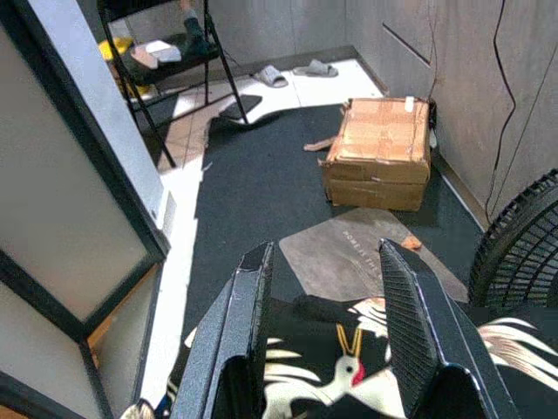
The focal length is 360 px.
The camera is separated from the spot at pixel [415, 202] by 104.8 centimeters.
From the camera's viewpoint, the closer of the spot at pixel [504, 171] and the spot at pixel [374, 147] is the spot at pixel [504, 171].
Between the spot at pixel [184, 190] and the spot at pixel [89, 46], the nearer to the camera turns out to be the spot at pixel [89, 46].
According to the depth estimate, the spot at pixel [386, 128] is 108.5 centimeters from the camera.
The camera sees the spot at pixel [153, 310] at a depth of 97.9 centimeters.
